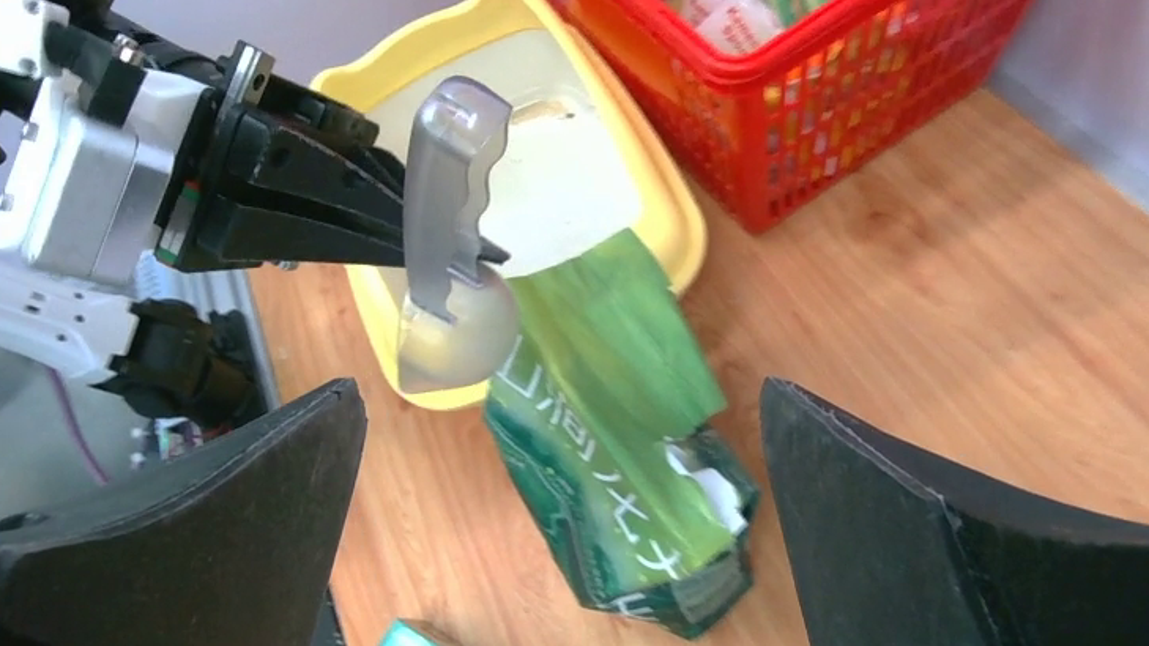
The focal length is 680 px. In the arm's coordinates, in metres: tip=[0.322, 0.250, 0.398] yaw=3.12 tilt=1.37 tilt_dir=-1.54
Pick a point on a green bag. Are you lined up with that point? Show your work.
Green bag: at (635, 487)
Going straight down, the gripper lands at: (668, 544)
Error right in the image ≈ -0.013 m
Error up in the image ≈ 0.026 m
Image right, in the arm's axes = (cos(yaw), sin(yaw)) = (cos(3.12), sin(3.12)) = (-1.000, 0.022)
Image up, in the arm's axes = (-sin(yaw), cos(yaw)) = (-0.022, -1.000)
Move = error right × image right + error up × image up = -0.013 × (-1.000, 0.022) + 0.026 × (-0.022, -1.000) = (0.012, -0.026) m
Goal = tip + move = (0.322, 0.250) + (0.012, -0.026) = (0.334, 0.224) m
Length of the move = √(0.012² + (-0.026)²) = 0.029 m
Lined up (within 0.02 m)? 0.029 ≥ 0.02, so no
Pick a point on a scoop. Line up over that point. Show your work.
Scoop: at (459, 309)
Going straight down, the gripper lands at: (668, 544)
Error right in the image ≈ -0.066 m
Error up in the image ≈ 0.076 m
Image right, in the arm's axes = (cos(yaw), sin(yaw)) = (cos(3.12), sin(3.12)) = (-1.000, 0.022)
Image up, in the arm's axes = (-sin(yaw), cos(yaw)) = (-0.022, -1.000)
Move = error right × image right + error up × image up = -0.066 × (-1.000, 0.022) + 0.076 × (-0.022, -1.000) = (0.064, -0.077) m
Goal = tip + move = (0.322, 0.250) + (0.064, -0.077) = (0.386, 0.173) m
Length of the move = √(0.064² + (-0.077)²) = 0.100 m
Lined up already (within 0.02 m)? 0.100 ≥ 0.02, so no
